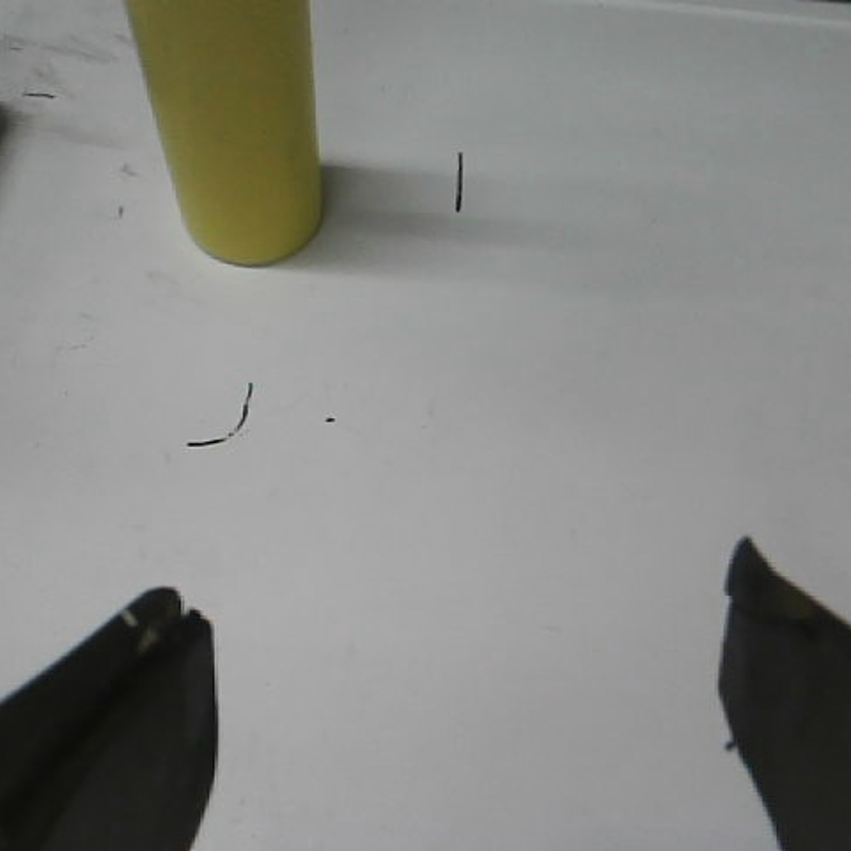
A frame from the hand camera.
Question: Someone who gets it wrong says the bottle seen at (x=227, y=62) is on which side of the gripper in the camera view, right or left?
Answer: Right.

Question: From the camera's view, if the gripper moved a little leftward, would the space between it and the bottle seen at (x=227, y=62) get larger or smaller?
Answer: Smaller.

